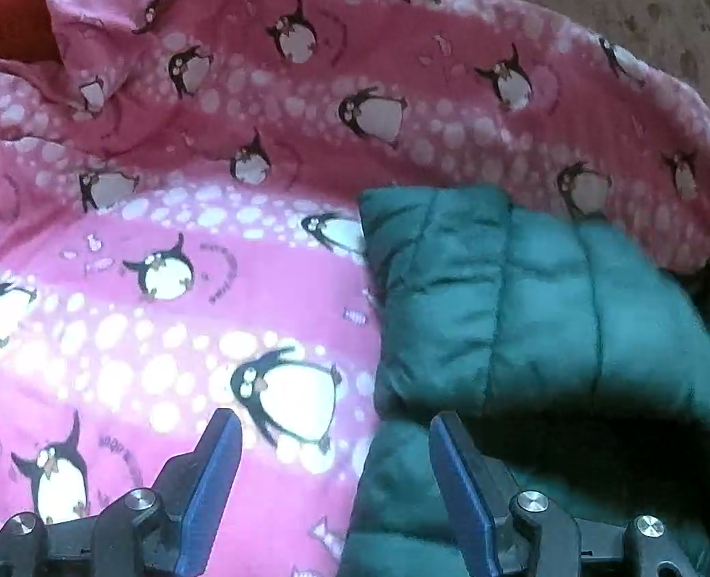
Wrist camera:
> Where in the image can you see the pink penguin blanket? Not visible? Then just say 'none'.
(79, 312)
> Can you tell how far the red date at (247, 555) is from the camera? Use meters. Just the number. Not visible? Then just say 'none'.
none
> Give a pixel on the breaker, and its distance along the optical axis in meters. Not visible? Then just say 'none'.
none
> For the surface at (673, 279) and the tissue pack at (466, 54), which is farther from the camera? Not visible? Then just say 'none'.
none
